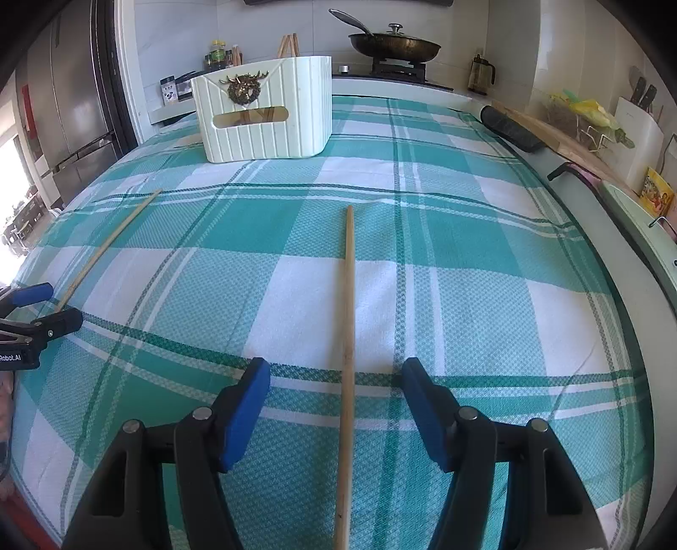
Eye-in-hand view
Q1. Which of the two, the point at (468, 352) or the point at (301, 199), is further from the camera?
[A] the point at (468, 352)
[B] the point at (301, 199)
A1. [B]

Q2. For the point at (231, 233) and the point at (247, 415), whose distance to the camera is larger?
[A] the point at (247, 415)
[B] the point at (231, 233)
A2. [B]

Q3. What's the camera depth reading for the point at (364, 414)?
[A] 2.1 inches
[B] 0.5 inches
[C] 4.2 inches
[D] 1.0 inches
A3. [C]

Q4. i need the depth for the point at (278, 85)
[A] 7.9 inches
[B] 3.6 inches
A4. [A]

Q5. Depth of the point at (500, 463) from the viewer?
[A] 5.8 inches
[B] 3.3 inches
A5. [B]

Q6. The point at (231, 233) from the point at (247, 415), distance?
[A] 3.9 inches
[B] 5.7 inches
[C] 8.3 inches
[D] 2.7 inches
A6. [B]

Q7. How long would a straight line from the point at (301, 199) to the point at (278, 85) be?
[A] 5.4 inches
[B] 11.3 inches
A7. [A]

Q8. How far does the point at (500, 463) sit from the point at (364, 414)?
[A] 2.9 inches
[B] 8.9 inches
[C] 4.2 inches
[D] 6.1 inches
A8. [A]

